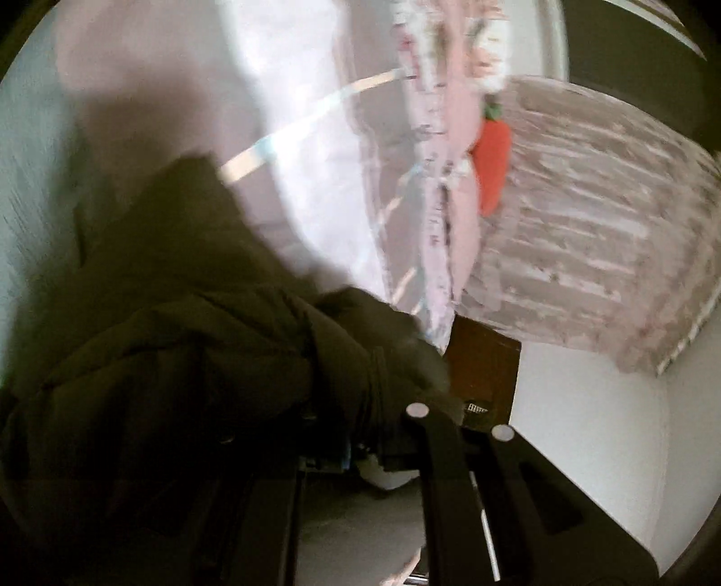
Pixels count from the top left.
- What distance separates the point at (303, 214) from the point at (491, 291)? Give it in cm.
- 156.7 cm
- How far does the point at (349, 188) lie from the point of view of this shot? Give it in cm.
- 28.7 cm
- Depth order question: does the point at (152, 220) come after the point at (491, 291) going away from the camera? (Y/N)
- N
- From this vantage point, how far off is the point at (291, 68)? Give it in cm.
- 16.3 cm
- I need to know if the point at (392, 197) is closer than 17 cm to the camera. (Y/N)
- N
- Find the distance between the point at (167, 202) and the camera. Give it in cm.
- 11.2 cm
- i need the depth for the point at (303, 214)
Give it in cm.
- 22.6 cm
